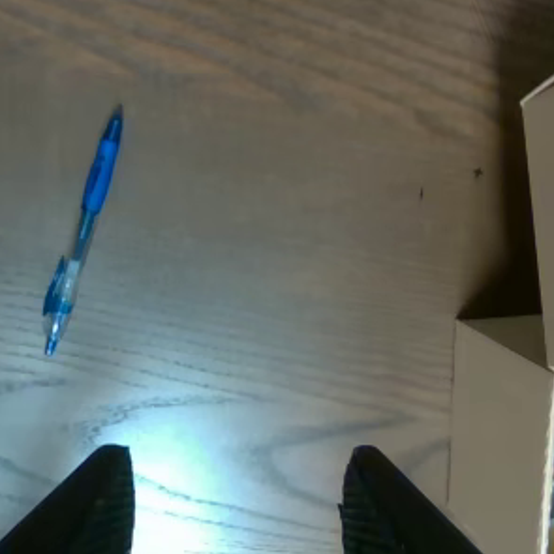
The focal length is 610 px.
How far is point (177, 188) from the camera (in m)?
0.354
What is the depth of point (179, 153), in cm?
35.1
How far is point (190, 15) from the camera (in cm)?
33.8
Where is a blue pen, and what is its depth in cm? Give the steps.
Pixel: (64, 286)
Endpoints: (45, 351), (116, 107)
Span in pixels = √((116 − 45)² + (351 − 107)²) = 254 px
Real span ≈ 14.7 cm
Distance from the camera = focal length × real span / span in pixels = 610 × 14.7 / 254 = 35.3 cm
